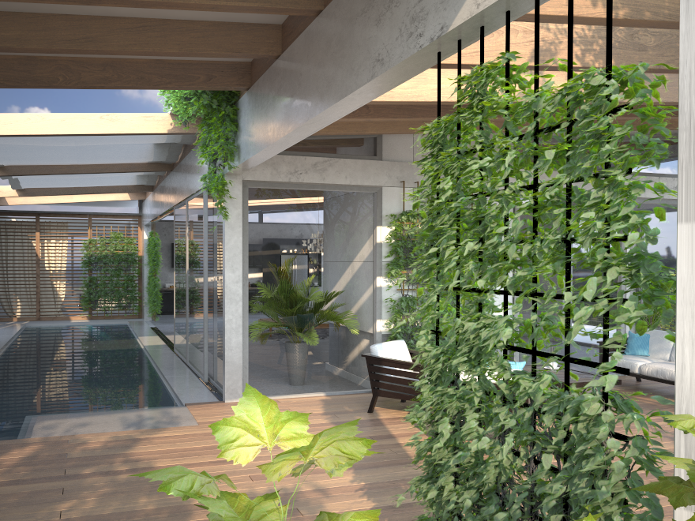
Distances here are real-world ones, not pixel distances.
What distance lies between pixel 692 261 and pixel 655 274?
17cm

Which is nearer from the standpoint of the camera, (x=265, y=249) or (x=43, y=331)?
(x=265, y=249)

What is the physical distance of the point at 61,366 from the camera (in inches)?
460

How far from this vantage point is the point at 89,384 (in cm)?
1003

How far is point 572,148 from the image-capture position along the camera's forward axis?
2.50 metres

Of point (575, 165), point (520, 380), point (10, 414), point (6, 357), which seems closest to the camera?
point (575, 165)

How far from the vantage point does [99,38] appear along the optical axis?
17.8ft

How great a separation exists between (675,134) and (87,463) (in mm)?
9410

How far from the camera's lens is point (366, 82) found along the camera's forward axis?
4078mm

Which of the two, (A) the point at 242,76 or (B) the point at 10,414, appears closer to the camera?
(A) the point at 242,76

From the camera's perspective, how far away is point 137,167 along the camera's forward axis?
13.2 metres

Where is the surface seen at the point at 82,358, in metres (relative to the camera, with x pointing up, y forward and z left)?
(-1.78, 12.64, 4.80)

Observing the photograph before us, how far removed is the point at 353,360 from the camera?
8.92 meters

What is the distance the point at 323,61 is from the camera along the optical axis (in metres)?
4.83

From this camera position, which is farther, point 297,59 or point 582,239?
point 297,59

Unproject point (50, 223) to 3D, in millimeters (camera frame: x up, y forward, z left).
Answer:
(1077, 20196, 8538)

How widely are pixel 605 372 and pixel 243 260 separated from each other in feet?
21.1

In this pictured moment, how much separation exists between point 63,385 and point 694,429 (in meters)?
9.85

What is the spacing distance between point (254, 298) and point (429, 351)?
5.24 metres

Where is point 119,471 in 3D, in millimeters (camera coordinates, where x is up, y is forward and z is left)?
(-1681, 5535, 1813)

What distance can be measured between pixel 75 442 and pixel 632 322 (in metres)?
5.67

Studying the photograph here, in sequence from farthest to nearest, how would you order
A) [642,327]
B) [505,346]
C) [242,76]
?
1. [242,76]
2. [505,346]
3. [642,327]

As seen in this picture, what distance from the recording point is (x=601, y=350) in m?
9.61
